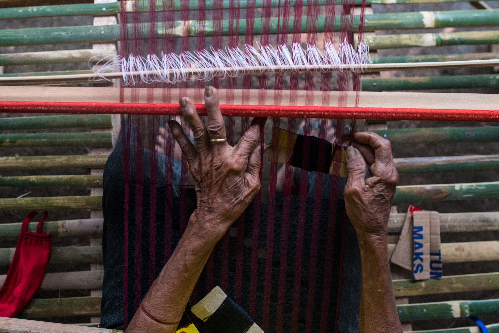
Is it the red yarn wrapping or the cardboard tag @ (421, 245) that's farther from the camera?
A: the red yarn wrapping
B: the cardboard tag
B
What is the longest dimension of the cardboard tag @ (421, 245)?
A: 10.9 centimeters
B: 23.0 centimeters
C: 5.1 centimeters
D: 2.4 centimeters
A
